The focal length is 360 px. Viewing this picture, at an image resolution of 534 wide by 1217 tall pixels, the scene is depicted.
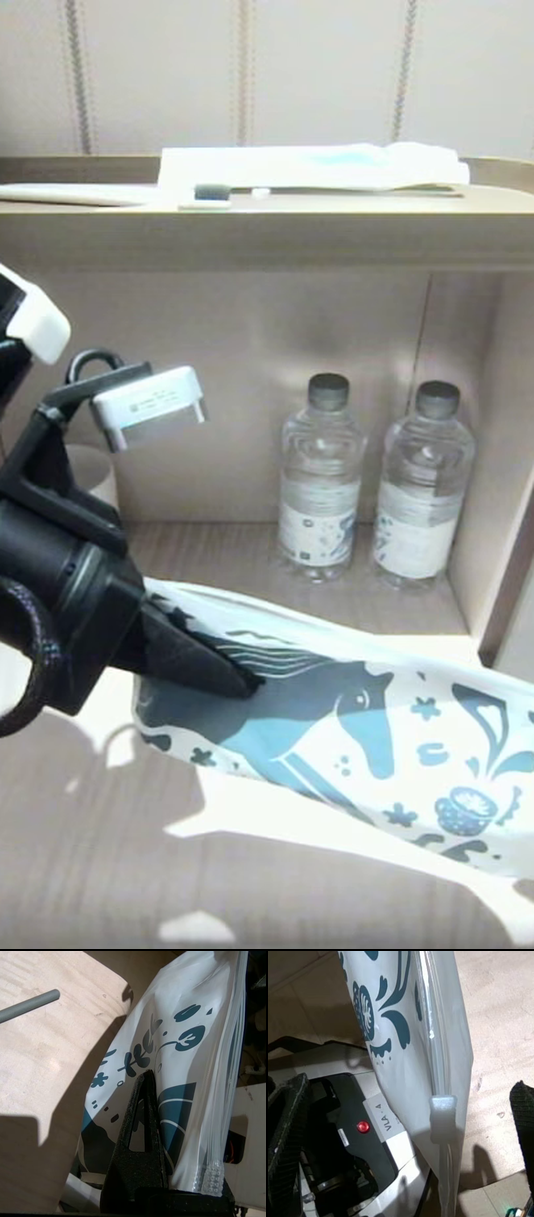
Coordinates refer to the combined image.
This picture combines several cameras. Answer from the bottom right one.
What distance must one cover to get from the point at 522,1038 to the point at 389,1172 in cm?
58.2

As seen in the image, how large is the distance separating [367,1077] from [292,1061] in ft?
0.62

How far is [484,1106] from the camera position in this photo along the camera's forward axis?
274 millimetres

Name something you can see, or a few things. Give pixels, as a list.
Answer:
- bag [407,1009]

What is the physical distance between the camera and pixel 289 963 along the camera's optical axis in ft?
3.88

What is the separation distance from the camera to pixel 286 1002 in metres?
1.16

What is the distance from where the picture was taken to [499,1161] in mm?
266

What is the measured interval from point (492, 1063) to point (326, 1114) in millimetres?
628

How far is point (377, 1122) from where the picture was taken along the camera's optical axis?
2.638 ft

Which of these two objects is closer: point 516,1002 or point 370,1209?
point 516,1002

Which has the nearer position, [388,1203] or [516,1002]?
[516,1002]

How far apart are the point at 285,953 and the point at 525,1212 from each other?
1064mm

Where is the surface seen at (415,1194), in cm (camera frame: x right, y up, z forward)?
(3.2, -24.9, 81.2)

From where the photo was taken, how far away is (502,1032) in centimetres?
28.3

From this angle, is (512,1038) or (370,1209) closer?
(512,1038)

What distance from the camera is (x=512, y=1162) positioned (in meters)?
0.27

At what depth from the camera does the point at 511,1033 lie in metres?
0.28

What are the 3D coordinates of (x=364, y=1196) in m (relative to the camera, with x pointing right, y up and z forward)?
(-0.087, -0.269, 0.856)
